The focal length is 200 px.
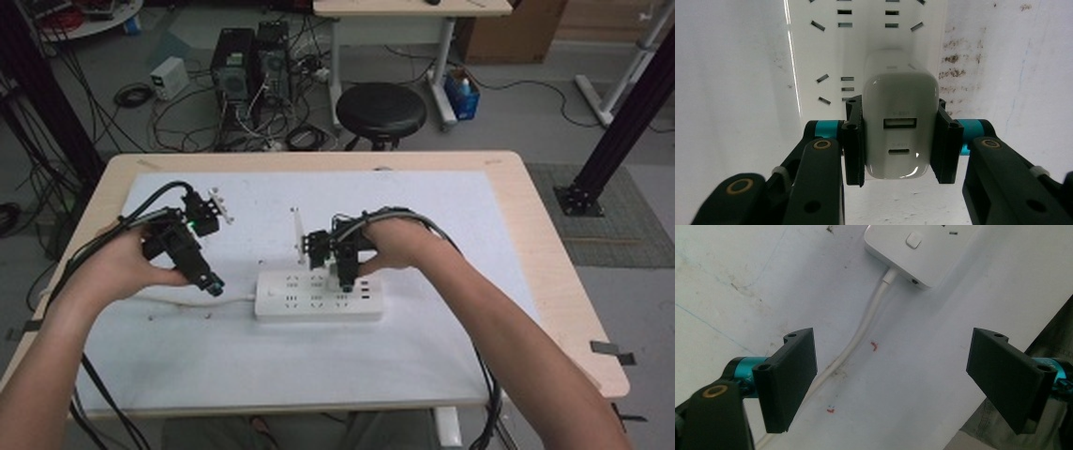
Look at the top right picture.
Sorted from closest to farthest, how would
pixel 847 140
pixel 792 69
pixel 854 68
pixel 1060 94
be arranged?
pixel 847 140
pixel 854 68
pixel 792 69
pixel 1060 94

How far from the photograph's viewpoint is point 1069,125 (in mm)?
186

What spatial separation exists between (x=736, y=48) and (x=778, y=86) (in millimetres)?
35

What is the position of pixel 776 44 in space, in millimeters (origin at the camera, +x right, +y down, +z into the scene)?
(-65, -45, 135)

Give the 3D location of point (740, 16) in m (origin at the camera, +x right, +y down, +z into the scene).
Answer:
(-0.083, -0.060, 0.126)

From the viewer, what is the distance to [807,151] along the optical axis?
7.0 centimetres

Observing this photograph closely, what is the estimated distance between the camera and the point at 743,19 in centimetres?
12.7

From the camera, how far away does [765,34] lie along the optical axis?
132 millimetres

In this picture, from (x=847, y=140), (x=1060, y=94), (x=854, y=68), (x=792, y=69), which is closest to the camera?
(x=847, y=140)

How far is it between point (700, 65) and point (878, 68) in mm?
128

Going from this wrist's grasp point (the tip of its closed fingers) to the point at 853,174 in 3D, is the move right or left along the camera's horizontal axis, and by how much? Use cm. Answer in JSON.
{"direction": "left", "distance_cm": 1.8}

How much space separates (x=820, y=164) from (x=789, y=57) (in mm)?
102

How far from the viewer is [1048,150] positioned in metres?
0.196

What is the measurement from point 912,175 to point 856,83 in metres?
0.061

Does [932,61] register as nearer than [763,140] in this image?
Yes

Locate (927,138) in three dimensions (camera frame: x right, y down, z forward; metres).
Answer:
(0.025, 0.012, 0.093)

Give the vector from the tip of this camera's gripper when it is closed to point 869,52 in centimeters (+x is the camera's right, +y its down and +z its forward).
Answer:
(-1.1, -4.1, 0.4)

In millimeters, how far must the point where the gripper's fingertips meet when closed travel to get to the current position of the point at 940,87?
69

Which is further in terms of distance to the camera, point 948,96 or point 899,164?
point 948,96

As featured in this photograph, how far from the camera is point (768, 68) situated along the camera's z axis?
0.462 feet

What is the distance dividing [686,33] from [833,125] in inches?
4.71

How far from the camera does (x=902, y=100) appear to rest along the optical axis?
0.085 metres

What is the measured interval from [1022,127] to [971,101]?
2.41 inches

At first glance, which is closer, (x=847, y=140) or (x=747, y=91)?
(x=847, y=140)

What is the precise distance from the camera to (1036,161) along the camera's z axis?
0.656 ft

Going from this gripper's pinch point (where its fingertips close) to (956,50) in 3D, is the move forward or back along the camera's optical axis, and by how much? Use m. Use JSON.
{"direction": "forward", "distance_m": 0.037}

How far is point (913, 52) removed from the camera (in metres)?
0.119
